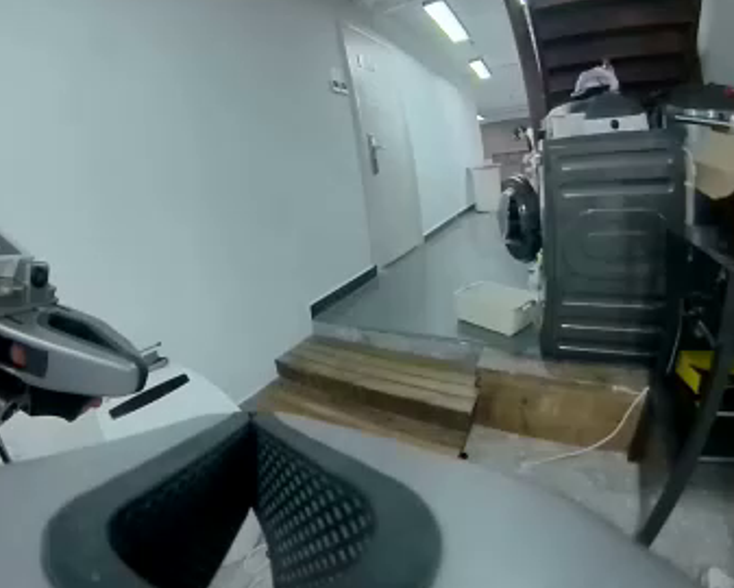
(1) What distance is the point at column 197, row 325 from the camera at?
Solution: 133.2 centimeters
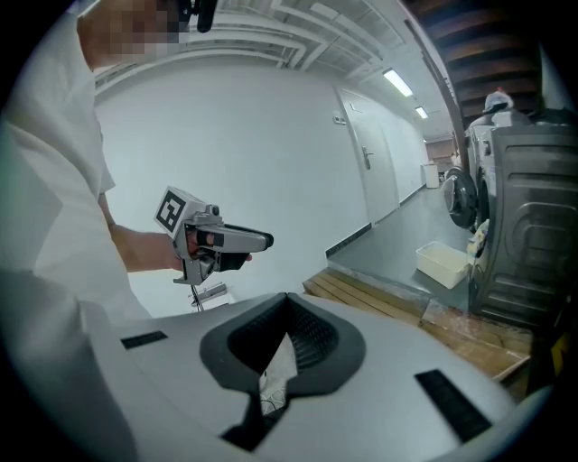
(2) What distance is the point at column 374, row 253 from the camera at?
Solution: 122.6 centimeters
